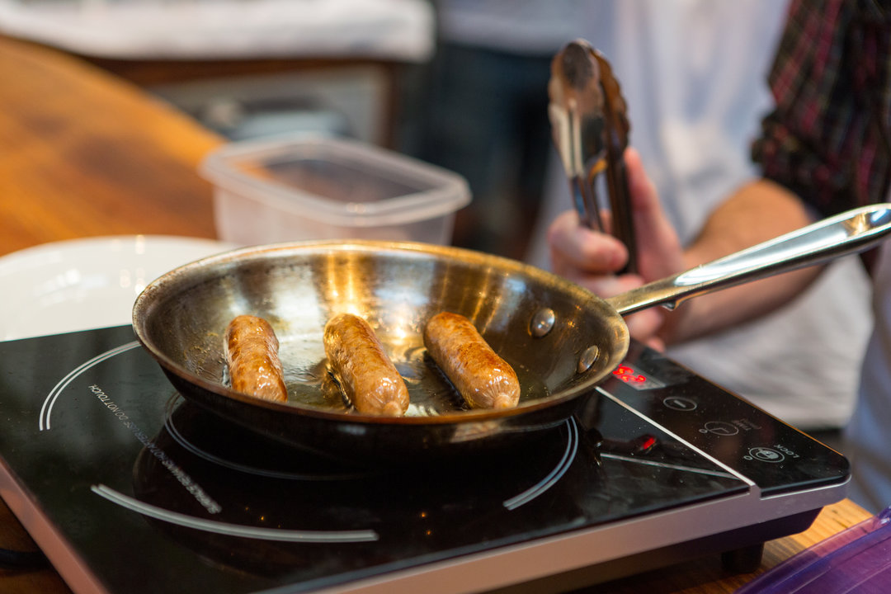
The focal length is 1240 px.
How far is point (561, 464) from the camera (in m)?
0.550
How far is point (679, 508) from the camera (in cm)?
53.2
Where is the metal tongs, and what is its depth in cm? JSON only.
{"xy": [592, 139], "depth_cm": 73.2}
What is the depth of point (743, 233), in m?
1.008
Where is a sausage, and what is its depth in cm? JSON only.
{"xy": [364, 367], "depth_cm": 56.1}
